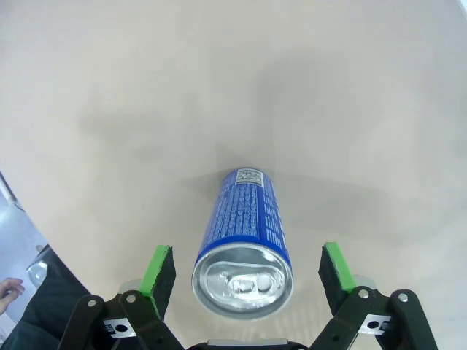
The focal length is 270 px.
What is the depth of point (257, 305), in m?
0.13
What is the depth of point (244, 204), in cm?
16.2
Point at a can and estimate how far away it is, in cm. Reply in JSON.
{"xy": [247, 241], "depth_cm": 12.3}
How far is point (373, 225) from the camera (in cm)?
25.2
